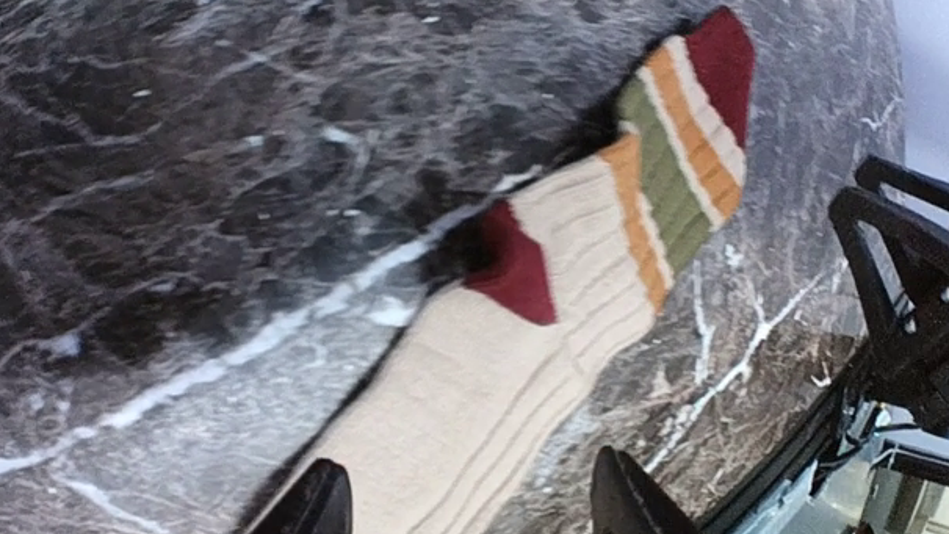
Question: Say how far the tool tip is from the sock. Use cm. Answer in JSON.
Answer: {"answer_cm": 8.9}

